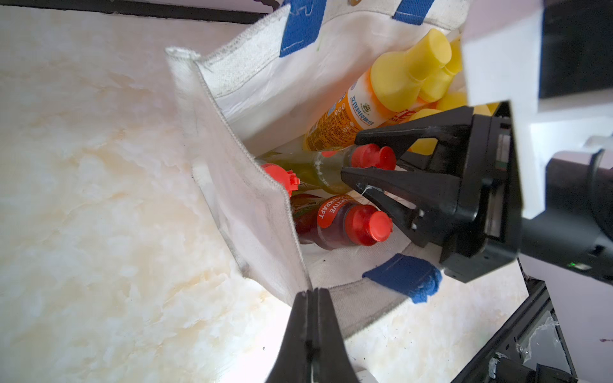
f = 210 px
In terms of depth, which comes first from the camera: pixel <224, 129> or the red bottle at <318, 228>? Pixel <224, 129>.
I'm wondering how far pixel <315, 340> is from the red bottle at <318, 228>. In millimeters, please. ~127 millimeters.
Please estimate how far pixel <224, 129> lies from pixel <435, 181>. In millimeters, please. ~121 millimeters.
